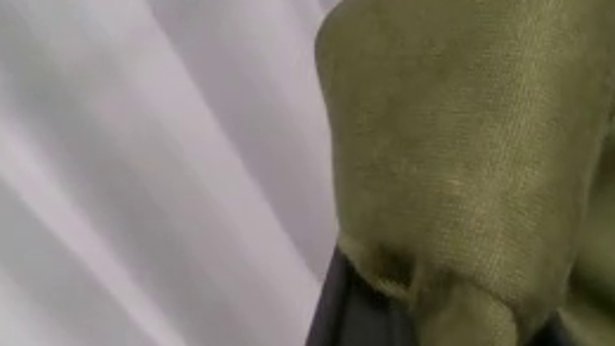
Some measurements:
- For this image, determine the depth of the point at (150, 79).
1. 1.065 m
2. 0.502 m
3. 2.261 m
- 1
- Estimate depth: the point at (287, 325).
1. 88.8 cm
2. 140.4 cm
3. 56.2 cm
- 2
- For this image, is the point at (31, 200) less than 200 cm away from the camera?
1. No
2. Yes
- 2
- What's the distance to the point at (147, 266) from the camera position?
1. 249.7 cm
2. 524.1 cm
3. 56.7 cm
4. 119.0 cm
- 4
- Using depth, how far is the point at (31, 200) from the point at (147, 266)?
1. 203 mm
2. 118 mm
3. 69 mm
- 1
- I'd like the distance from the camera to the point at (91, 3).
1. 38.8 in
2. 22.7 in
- 1
